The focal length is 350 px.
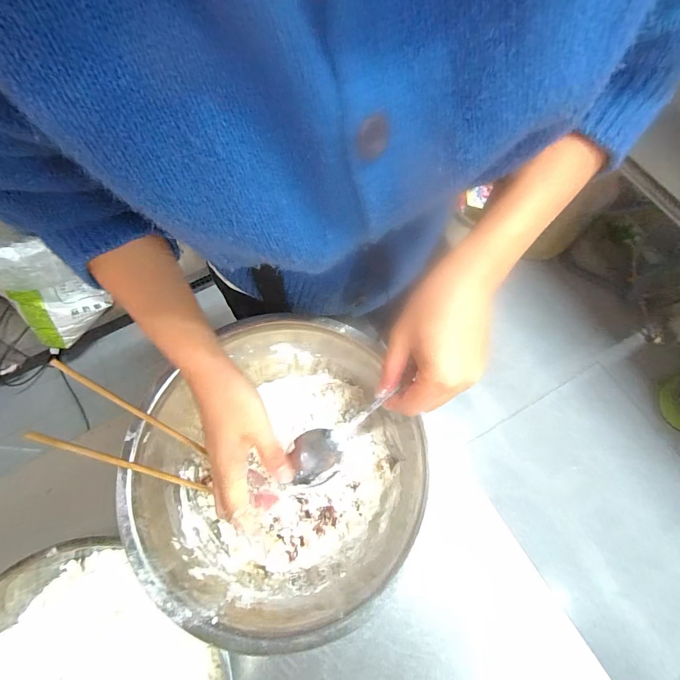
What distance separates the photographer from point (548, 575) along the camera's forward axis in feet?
3.368

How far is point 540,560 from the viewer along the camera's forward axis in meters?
1.036

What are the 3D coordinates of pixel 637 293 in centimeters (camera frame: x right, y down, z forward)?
(101.9, -15.8, 120.2)

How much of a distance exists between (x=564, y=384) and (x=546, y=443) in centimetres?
21.9

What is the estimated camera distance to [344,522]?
375 millimetres

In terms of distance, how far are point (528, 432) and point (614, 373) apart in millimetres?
387

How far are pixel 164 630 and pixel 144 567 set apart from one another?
11.2cm

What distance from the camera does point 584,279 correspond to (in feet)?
4.154

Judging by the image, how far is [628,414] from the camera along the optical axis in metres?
1.218

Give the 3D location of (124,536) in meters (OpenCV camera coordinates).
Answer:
(-0.175, 0.160, 0.287)

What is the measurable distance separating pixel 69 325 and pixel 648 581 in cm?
190.7

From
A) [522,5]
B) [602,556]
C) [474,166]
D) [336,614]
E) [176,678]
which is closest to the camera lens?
[522,5]

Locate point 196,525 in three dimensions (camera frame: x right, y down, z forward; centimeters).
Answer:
(-14.5, 18.8, 35.5)

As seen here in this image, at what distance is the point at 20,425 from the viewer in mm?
1185

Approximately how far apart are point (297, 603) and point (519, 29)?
40.5 centimetres

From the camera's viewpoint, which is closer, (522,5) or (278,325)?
(522,5)

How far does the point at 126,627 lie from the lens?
33.6 centimetres

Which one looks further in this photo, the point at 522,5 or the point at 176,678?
the point at 176,678

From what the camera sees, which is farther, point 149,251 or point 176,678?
point 176,678

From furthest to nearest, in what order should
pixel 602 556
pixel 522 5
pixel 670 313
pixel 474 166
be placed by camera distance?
pixel 670 313 → pixel 602 556 → pixel 474 166 → pixel 522 5

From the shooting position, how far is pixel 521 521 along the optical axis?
1077mm

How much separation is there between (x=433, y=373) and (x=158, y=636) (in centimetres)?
36.5

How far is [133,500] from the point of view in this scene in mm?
304
